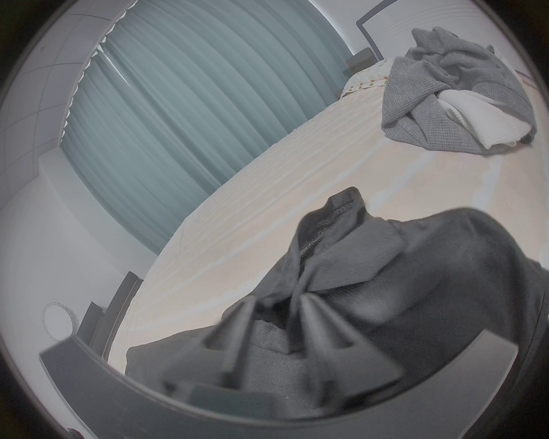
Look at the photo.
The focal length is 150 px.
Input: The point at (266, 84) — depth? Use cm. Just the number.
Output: 91
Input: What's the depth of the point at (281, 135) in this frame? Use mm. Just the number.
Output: 1143
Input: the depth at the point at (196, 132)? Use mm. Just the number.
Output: 1073
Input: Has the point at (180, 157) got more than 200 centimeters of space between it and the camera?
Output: no
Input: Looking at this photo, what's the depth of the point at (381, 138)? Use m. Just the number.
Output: 0.19
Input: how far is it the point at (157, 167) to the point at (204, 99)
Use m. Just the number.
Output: 0.81
